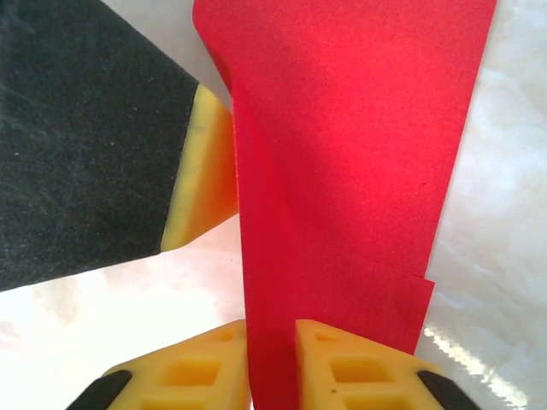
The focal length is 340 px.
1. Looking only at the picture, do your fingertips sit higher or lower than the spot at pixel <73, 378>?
Higher
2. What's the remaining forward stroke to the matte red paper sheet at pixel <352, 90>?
4.2 centimeters
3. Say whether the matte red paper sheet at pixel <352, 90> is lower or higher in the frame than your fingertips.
Higher
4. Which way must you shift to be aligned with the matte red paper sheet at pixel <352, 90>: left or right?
Right
